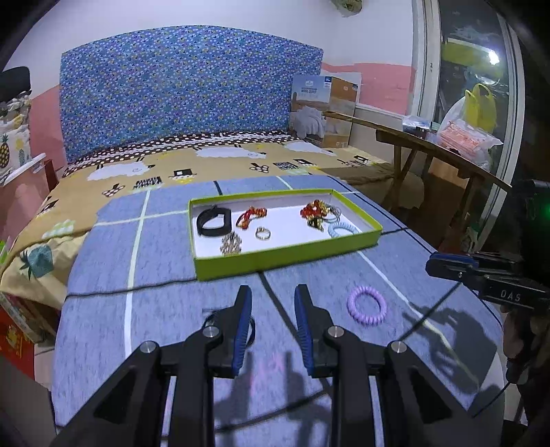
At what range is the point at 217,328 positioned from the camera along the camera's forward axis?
0.256 ft

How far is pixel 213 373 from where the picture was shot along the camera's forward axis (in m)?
0.063

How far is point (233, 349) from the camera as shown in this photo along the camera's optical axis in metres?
0.071

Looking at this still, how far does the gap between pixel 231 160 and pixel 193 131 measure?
0.622m

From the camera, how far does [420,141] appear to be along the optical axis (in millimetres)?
403

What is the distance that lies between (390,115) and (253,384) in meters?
1.584

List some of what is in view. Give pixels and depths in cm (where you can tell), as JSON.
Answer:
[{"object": "ring", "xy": [262, 235]}, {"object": "black band", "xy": [213, 221]}, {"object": "light blue coil tie", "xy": [341, 229]}, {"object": "wooden table", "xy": [443, 154], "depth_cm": 37.1}, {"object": "purple coil hair tie", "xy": [367, 305]}, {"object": "cardboard box", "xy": [323, 107]}]

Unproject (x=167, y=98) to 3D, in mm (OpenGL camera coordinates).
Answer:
(-658, 874, -1008)

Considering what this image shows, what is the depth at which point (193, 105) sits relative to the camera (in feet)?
3.668

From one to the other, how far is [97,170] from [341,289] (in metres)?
1.122

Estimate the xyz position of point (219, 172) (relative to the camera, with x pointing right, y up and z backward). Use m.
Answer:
(-0.192, 0.236, -0.737)

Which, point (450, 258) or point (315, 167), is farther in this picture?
point (315, 167)

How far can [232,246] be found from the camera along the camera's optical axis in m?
0.279

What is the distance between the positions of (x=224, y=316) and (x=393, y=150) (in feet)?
4.871

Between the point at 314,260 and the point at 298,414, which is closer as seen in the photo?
the point at 298,414

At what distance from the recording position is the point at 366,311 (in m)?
0.211

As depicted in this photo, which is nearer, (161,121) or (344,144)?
(161,121)

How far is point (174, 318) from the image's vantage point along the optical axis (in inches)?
7.15
